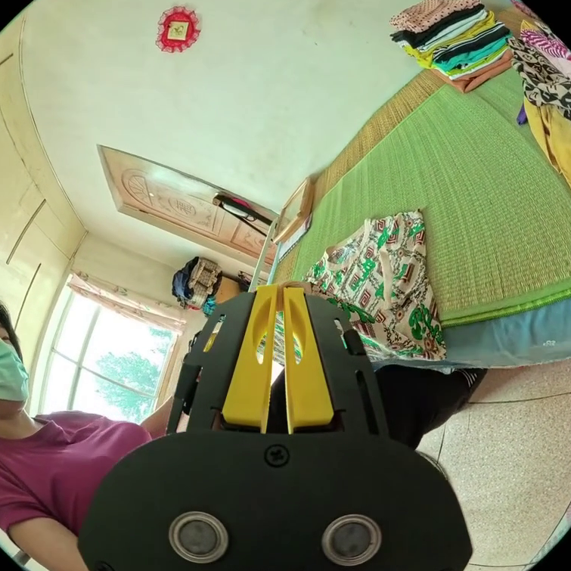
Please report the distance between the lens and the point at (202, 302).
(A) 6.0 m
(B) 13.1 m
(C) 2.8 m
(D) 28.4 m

C

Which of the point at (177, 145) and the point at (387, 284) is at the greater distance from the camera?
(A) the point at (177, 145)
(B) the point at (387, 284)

A

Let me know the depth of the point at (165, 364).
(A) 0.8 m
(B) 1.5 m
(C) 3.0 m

C

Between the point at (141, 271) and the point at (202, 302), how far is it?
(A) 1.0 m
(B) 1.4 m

B

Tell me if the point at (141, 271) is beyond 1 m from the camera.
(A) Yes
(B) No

A

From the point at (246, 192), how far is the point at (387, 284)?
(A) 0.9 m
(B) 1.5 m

B

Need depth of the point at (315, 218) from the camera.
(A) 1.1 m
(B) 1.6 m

A

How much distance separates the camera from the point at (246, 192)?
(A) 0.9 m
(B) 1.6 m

B

